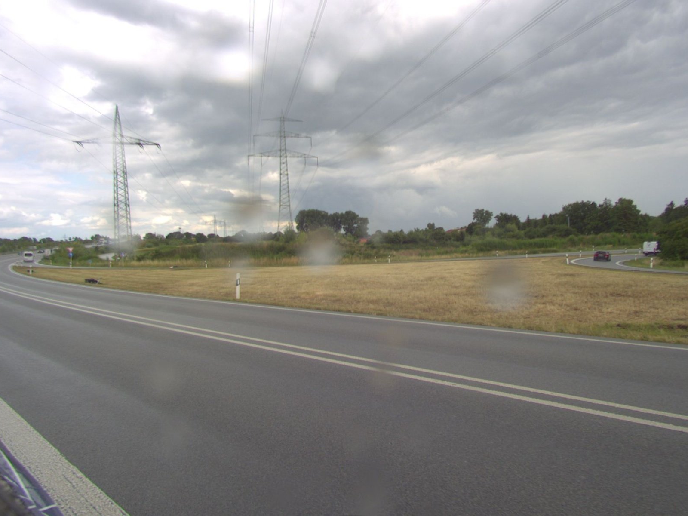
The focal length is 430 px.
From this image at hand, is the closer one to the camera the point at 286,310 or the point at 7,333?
the point at 7,333

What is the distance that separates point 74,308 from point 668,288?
70.4 feet

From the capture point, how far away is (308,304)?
50.9 ft

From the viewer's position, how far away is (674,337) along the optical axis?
7.46 meters

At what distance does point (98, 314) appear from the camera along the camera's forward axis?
13063mm

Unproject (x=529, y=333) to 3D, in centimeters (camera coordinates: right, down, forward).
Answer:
(367, 144, 837)

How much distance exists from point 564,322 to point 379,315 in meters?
4.57

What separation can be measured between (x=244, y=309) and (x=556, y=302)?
378 inches

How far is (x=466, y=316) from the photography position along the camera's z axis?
11672 mm

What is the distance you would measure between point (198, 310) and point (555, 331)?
1034 centimetres

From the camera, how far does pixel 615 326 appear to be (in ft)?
30.8

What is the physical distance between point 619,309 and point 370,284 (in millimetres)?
14471

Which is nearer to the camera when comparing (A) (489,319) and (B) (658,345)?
(B) (658,345)

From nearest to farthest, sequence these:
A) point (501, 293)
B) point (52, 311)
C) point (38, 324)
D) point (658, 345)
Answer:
point (658, 345) < point (38, 324) < point (52, 311) < point (501, 293)

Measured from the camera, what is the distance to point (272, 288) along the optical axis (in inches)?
903

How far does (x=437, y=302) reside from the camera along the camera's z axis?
14348mm

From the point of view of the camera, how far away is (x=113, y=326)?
10.2 meters

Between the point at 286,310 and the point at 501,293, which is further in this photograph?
the point at 501,293

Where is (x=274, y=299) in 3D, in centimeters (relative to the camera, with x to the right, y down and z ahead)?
(-290, 167, 1801)

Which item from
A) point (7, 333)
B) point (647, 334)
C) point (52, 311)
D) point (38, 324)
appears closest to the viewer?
point (647, 334)

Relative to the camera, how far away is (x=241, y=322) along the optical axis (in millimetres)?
10655

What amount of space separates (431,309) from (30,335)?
33.2 feet

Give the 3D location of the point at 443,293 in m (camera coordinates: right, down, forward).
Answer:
(3.99, 1.35, 17.01)
